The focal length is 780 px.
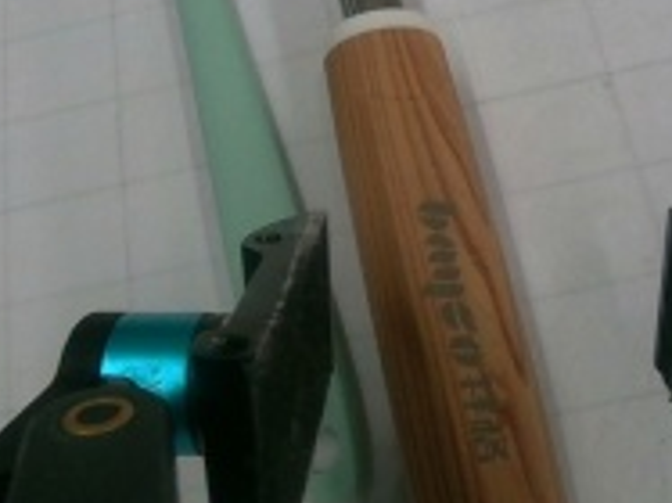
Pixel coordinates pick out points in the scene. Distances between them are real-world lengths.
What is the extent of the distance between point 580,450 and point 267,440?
0.221ft

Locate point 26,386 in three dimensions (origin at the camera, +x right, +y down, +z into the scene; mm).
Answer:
(-55, 24, 146)

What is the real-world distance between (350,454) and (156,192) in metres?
0.06

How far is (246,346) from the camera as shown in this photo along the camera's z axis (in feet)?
0.24

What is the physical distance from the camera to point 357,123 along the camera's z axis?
125 mm

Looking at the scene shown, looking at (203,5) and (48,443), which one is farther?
(203,5)

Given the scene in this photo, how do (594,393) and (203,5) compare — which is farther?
(203,5)

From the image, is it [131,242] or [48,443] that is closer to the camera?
[48,443]

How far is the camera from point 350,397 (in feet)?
0.43

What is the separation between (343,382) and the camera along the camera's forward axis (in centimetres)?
13.0

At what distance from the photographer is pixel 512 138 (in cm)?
14.1

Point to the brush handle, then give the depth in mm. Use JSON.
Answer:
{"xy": [235, 84], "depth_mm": 153}

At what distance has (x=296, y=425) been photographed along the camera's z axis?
0.08m

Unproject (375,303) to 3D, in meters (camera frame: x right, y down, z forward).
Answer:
(0.006, 0.008, 0.121)

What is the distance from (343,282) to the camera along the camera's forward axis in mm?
140

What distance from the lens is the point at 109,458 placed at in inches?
2.52

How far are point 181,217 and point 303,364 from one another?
0.07 metres

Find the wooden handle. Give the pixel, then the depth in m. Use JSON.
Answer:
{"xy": [447, 335], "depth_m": 0.113}
